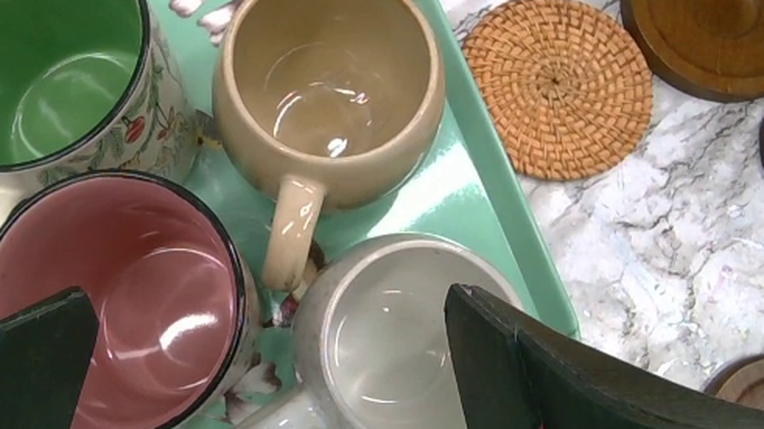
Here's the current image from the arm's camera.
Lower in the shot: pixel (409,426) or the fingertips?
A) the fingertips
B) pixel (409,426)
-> B
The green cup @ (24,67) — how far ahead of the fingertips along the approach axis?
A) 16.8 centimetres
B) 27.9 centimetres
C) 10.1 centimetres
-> A
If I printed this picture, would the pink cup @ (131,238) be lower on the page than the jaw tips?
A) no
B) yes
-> A
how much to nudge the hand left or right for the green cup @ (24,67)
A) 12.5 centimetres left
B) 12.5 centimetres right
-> A
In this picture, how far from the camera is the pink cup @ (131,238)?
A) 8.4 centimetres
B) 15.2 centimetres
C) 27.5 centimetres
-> C
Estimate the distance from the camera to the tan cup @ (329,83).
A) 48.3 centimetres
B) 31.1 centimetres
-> B
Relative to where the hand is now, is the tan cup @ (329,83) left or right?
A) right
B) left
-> A
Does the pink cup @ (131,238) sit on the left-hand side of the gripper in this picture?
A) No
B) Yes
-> B
